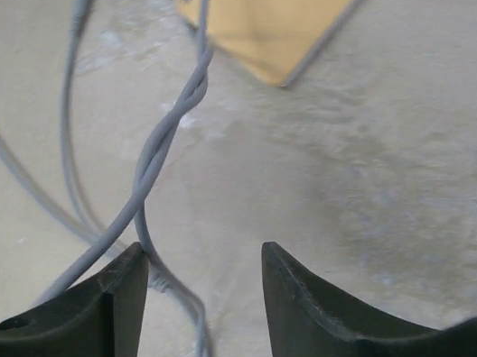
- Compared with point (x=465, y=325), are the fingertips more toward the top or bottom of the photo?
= top
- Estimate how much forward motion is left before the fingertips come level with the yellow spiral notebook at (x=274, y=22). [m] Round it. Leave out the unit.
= 0.12
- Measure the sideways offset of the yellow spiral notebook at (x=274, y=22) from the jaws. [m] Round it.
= right by 0.04
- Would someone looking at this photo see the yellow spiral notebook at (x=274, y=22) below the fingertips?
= no
